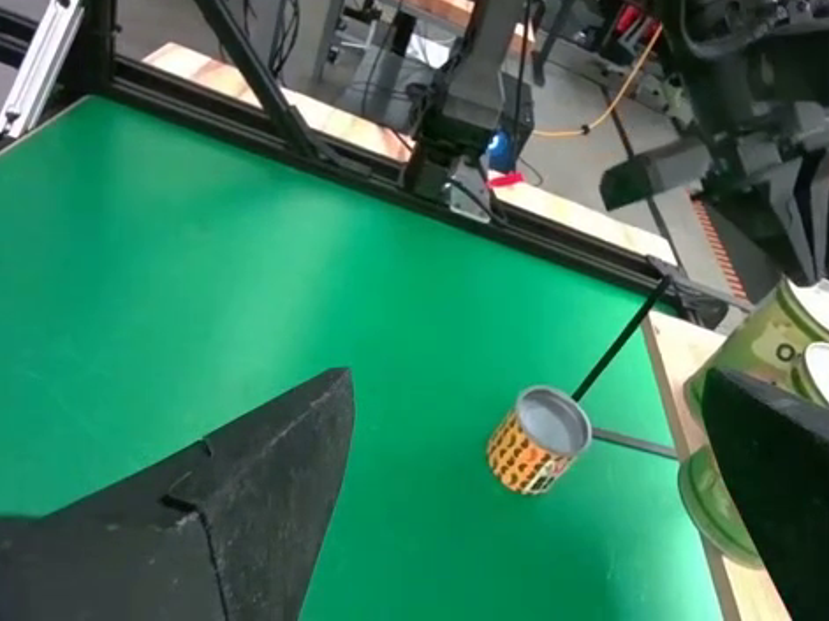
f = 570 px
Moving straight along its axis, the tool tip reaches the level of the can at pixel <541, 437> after 10.5 in.
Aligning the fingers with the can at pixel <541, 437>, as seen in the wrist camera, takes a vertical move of 7.4 in down.
